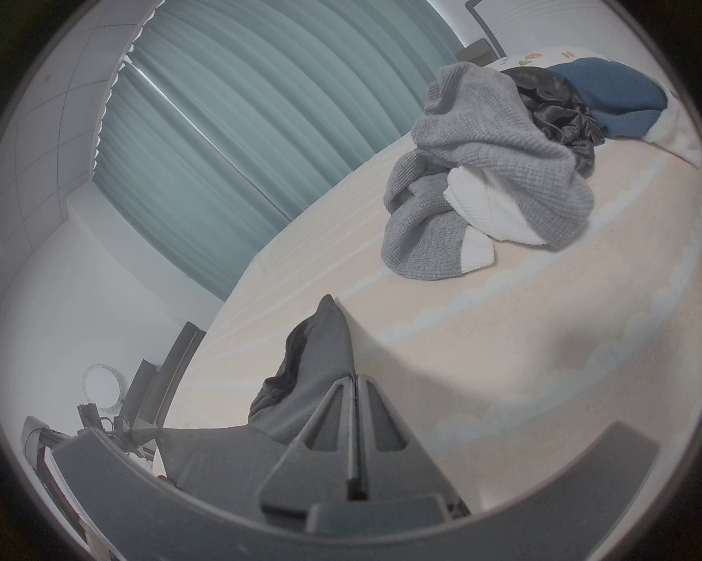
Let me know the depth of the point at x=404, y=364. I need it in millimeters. 122
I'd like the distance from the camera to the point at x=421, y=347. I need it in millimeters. 122
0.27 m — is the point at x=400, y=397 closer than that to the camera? Yes.
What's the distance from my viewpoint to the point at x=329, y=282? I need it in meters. 0.268
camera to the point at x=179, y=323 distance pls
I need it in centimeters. 163.7
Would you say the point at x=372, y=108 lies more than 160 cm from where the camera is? No.
